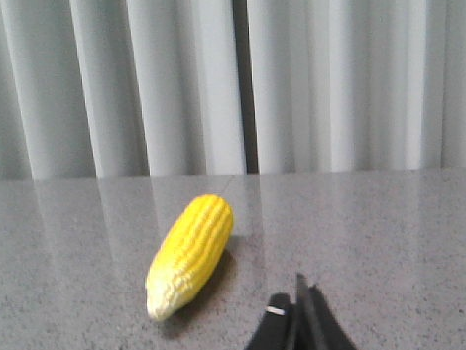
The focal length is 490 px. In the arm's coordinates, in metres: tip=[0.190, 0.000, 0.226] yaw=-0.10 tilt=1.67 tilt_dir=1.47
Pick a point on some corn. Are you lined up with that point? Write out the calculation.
Corn: at (185, 261)
Spot straight below the gripper: below the picture
Offset right in the picture: about -0.088 m
Offset up in the picture: about 0.227 m
Picture right, in the arm's axes = (cos(yaw), sin(yaw)) = (cos(-0.10), sin(-0.10)) = (0.995, -0.100)
Picture up, in the arm's axes = (-sin(yaw), cos(yaw)) = (0.100, 0.995)
Move = offset right * picture right + offset up * picture up = -0.088 * (0.995, -0.100) + 0.227 * (0.100, 0.995) = (-0.065, 0.235) m
New position = tip + move = (0.190, 0.000) + (-0.065, 0.235) = (0.125, 0.235) m
Distance to move = sqrt((-0.065)^2 + 0.235^2) = 0.244 m
Lined up (within 0.02 m)? 0.244 >= 0.02, so no
